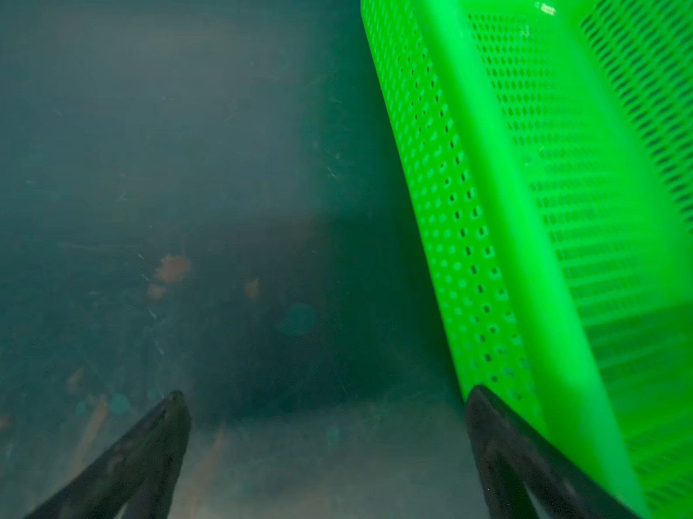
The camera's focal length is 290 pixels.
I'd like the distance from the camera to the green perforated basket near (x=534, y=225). around 4.0in
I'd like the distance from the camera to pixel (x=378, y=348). around 6.3in
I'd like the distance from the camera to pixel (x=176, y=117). around 6.3in
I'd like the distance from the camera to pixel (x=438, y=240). around 6.0in
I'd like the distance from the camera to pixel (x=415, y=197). around 6.6in
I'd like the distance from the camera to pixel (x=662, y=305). around 8.4in
